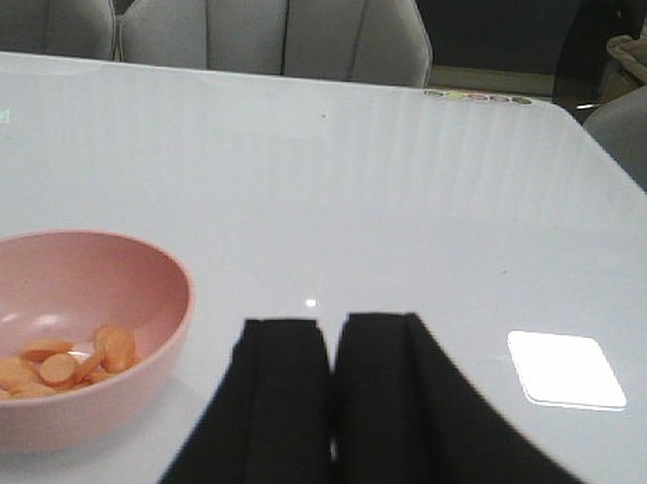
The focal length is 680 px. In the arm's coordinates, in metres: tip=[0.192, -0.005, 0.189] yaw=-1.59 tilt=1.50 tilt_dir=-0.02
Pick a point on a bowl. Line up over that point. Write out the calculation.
Bowl: at (16, 291)
Spot straight below the gripper: (333, 369)
Error right in the picture ≈ -0.156 m
Error up in the picture ≈ 0.211 m
Picture right, in the arm's axes = (cos(yaw), sin(yaw)) = (cos(-1.59), sin(-1.59)) = (-0.019, -1.000)
Picture up, in the arm's axes = (-sin(yaw), cos(yaw)) = (1.000, -0.019)
Move = error right × picture right + error up × picture up = -0.156 × (-0.019, -1.000) + 0.211 × (1.000, -0.019) = (0.214, 0.152) m
Goal = tip + move = (0.192, -0.005) + (0.214, 0.152) = (0.406, 0.147) m
Length of the move = √(0.214² + 0.152²) = 0.262 m
Already lined up (within 0.02 m)? 0.262 ≥ 0.02, so no
